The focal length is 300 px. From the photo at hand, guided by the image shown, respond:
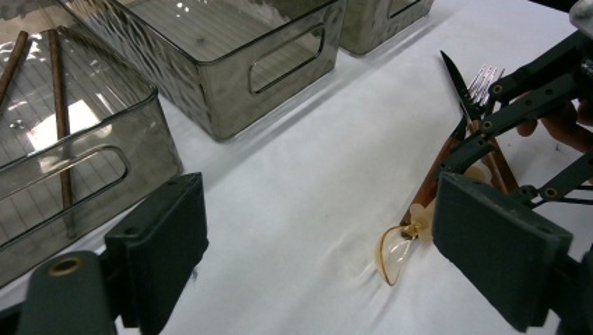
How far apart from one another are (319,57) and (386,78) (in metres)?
0.08

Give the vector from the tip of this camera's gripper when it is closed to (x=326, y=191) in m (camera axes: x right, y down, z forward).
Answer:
(0.013, 0.010, 0.111)

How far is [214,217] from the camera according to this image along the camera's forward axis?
0.21 meters

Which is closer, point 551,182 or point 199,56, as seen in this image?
point 551,182

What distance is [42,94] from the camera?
0.27 meters

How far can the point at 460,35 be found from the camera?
1.178 ft

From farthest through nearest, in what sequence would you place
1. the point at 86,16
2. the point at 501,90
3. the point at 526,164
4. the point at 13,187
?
the point at 86,16 → the point at 526,164 → the point at 501,90 → the point at 13,187

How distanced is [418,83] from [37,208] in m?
0.33

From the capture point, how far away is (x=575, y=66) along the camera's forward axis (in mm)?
168

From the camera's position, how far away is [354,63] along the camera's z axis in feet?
1.04

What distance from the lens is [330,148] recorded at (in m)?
0.25

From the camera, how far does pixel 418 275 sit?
19.1 centimetres

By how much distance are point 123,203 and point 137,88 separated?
76 millimetres

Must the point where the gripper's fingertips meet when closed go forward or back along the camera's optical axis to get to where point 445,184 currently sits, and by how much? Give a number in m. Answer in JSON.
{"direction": "back", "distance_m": 0.024}

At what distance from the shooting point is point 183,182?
0.09 m

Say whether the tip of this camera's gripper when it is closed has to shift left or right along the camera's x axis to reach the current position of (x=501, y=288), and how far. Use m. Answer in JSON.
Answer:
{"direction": "right", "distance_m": 0.039}

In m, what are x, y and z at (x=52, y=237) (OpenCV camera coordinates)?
(-0.143, 0.041, 0.176)

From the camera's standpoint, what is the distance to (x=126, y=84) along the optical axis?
0.686 feet

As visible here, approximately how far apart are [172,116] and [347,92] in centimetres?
16.1

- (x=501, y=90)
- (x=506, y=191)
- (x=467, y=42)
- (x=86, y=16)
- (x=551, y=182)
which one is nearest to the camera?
(x=551, y=182)

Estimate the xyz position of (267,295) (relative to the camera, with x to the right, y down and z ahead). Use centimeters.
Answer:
(-1.7, 7.6, 18.1)

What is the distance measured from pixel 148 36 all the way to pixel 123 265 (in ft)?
0.66

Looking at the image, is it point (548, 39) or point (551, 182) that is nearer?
point (551, 182)

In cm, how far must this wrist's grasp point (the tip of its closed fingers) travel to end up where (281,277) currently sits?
9.7

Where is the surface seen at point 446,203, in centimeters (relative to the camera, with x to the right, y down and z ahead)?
(4.4, 1.0, 8.9)

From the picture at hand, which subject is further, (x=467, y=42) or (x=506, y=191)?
(x=467, y=42)

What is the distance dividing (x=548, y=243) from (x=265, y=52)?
7.72 inches
